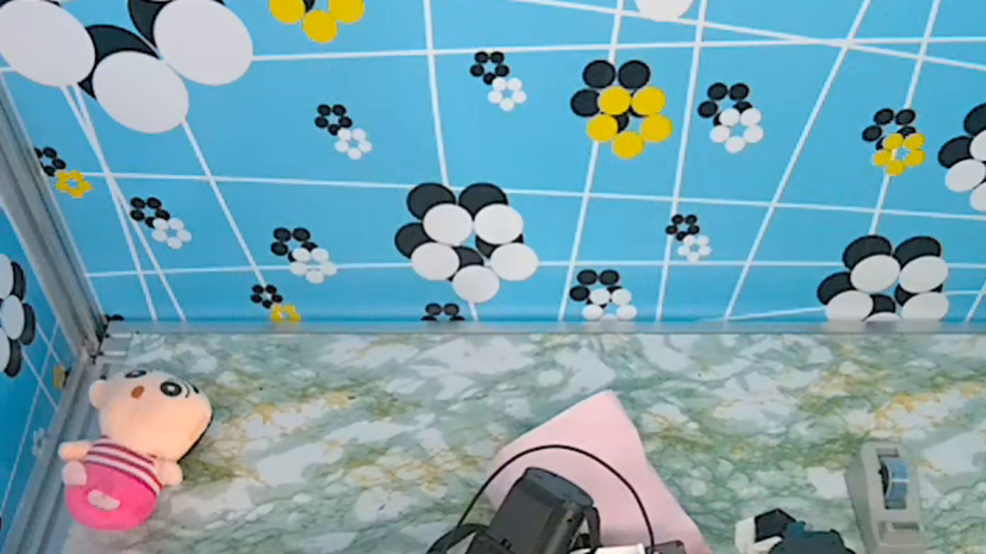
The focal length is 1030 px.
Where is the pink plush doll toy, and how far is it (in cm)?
(150, 421), 105.2 cm
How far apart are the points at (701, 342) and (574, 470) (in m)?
0.50
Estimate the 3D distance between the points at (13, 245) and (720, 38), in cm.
76.8
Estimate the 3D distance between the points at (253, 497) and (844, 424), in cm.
64.5
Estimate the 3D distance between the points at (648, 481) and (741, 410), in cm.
20.9
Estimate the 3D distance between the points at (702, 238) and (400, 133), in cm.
36.3
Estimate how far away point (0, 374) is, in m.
1.09
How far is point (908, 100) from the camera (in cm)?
104.4
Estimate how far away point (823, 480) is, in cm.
109.6
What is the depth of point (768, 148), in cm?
108.9
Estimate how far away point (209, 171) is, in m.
1.11
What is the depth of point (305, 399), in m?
1.16
